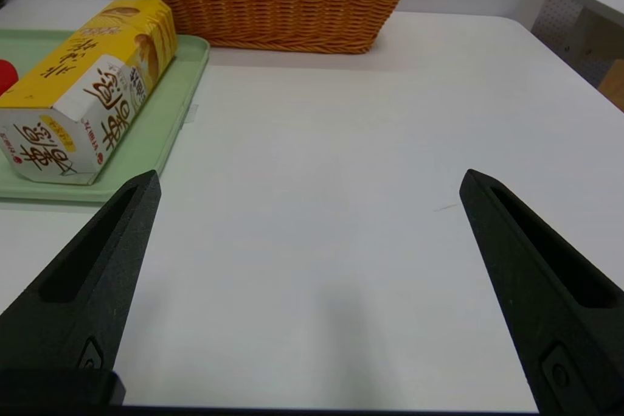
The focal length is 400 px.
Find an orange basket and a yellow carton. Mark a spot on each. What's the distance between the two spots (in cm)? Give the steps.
Orange basket: pixel (316, 15), depth ≈ 40.9 cm
Yellow carton: pixel (62, 115), depth ≈ 23.1 cm
Gap across the image ≈ 22.0 cm
Depth gap = 40.9 - 23.1 = 17.8 cm
Total distance = √(gap across the image² + depth gap²) = √(22.0² + 17.8²) = 28.3 cm
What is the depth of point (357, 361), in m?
0.19
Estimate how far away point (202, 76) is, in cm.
40.1
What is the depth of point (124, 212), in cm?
9.7
